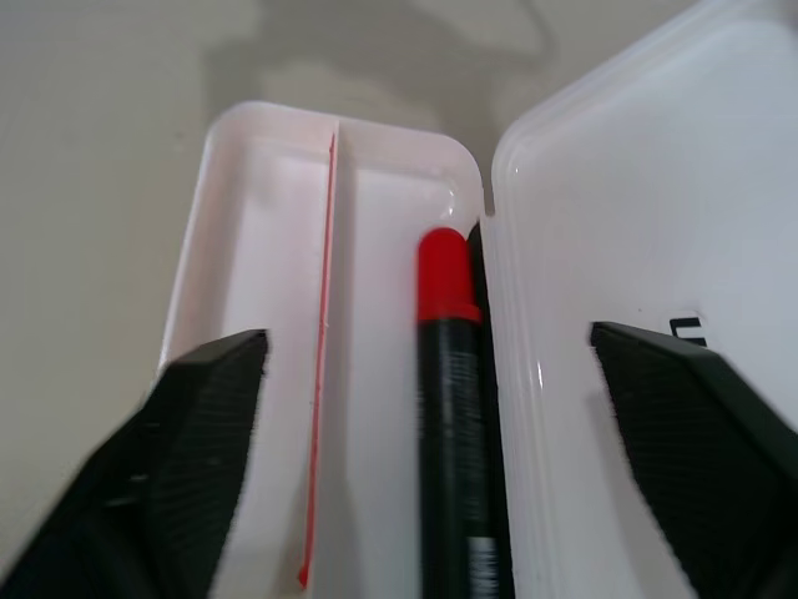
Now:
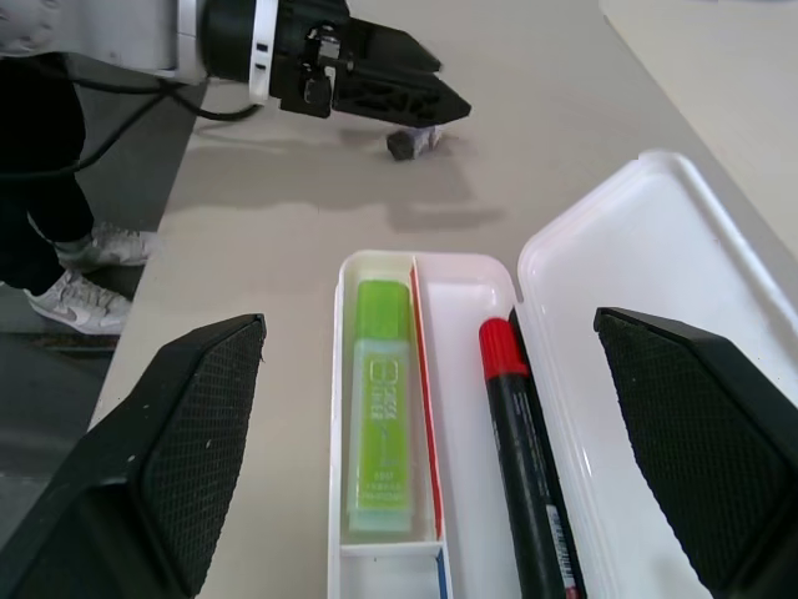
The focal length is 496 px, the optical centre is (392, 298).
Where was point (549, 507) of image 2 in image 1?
[480, 540]
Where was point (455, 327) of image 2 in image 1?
[388, 239]
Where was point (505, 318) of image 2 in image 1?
[463, 235]
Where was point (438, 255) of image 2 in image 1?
[376, 125]
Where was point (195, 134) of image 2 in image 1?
out of view
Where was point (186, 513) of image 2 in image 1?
on the gripper
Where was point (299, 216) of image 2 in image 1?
[179, 42]
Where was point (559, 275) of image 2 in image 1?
[553, 178]
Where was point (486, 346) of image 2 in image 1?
[426, 273]
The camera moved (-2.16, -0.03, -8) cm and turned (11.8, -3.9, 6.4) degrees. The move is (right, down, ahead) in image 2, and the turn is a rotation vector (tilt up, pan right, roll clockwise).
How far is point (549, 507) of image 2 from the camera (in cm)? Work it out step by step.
Match in image 1: (480, 540)
Lens distortion: small
Corrected for the turn = (480, 540) rotated by (-11.8, 3.9, -6.4) degrees = (567, 673)
Shift in y = 673 - 507 = 166 px
Pixels from centre = 673 - 298 = 375 px
Depth = (focal length · move down - pixels from centre · move ahead) / shift = (496 · (-0.03) - 375 · (-8)) / 166 = (-14.88 - (-3000)) / 166 = 2985.12 / 166 = 18.0 cm
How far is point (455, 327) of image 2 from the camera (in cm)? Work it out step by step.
Match in image 1: (388, 239)
Lens distortion: small
Corrected for the turn = (388, 239) rotated by (-11.8, 3.9, -6.4) degrees = (421, 340)
Shift in x = 421 - 455 = -34 px
Pixels from centre = 421 - 392 = 29 px
Depth = (focal length · move right - pixels from centre · move ahead) / shift = (496 · (-2.16) - 29 · (-8)) / (-34) = (-1071.36 - (-232)) / (-34) = -839.36 / (-34) = 24.7 cm
